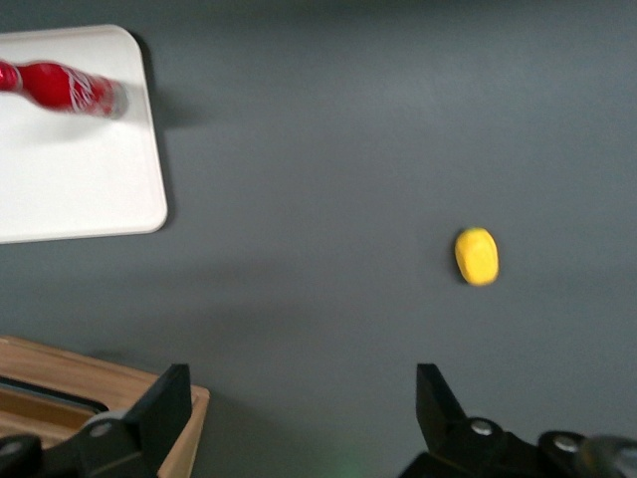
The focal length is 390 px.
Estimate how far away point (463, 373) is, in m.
0.595
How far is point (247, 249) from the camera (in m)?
0.548
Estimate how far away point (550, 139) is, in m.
0.514
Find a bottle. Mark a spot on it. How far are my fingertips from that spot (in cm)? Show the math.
Where the fingertips would meet: pixel (298, 371), depth ≈ 15.5 cm
Bottle: pixel (56, 87), depth ≈ 38.5 cm
Ahead = object depth − fingertip depth = 38.5 − 15.5 = 23.0 cm
Right of the fingertips ≈ -26.1 cm
Down from the fingertips ≈ -20.8 cm
Distance = √(ahead² + right² + down²) = √(23.0² + (-26.1)² + (-20.8)²) = 40.5 cm
